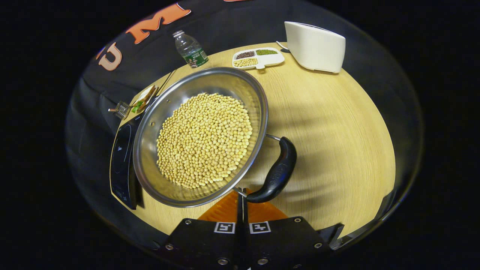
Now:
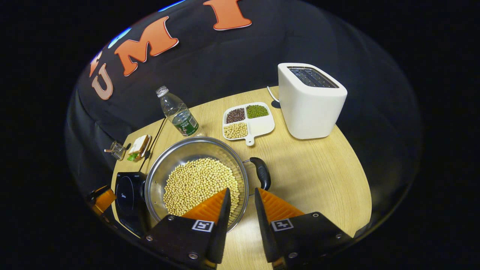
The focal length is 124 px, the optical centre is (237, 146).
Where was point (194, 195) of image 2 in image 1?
[201, 119]
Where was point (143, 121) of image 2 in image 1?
[151, 78]
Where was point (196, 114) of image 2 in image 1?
hidden
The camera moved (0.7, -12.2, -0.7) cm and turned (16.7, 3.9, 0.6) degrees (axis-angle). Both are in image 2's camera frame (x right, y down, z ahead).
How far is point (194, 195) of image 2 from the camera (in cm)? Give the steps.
In image 1: (201, 119)
Lens distortion: too large to triangulate
Estimated depth ≈ 25.9 cm
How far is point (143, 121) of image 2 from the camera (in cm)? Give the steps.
In image 1: (151, 78)
Lens distortion: too large to triangulate
Estimated depth ≈ 57.5 cm
